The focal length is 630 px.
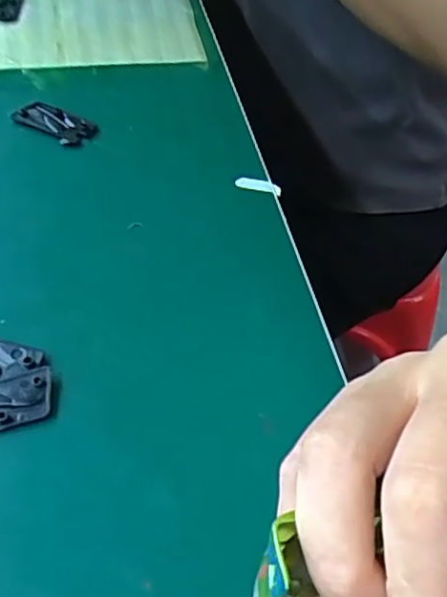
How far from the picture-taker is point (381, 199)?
1.683 feet

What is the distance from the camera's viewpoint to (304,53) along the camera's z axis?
0.475m

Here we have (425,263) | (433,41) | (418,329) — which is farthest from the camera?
(418,329)

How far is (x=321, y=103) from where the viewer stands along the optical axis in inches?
19.18

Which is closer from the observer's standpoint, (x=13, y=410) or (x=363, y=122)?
(x=13, y=410)

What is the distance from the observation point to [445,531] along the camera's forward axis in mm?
118

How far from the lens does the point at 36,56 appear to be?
0.323 m

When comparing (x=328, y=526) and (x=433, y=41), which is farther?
(x=433, y=41)

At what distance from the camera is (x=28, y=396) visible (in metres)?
0.196

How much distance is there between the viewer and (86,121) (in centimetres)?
28.6

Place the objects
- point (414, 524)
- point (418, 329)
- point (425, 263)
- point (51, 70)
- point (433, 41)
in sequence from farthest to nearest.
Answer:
point (418, 329)
point (425, 263)
point (433, 41)
point (51, 70)
point (414, 524)

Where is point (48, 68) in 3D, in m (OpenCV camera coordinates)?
(-0.083, -0.109, 0.319)

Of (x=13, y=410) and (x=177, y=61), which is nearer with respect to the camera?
(x=13, y=410)

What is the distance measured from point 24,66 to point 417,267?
0.389 metres

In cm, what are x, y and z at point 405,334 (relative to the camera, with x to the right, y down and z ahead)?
(21.2, 4.3, 71.8)

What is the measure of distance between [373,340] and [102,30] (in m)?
0.480

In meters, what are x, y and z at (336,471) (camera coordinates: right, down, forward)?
(0.024, 0.037, 0.132)

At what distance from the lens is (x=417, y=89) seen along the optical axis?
463 millimetres

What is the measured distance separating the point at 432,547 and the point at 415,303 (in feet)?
1.994

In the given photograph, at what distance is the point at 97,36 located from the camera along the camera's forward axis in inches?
13.43

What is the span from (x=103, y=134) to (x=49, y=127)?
23 millimetres

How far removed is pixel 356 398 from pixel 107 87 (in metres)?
0.223

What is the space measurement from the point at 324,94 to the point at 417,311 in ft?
1.033
